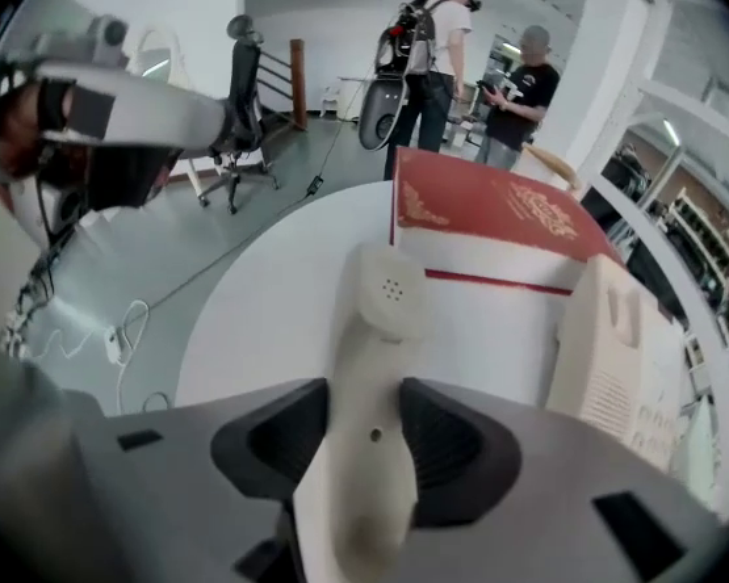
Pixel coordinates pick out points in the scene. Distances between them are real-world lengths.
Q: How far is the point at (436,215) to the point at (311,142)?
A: About 2757mm
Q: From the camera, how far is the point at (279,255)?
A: About 170mm
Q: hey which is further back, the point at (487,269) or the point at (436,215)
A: The point at (487,269)
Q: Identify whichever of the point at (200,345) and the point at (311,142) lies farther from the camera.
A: The point at (311,142)
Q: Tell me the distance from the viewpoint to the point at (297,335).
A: About 132mm
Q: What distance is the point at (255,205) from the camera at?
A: About 1275mm
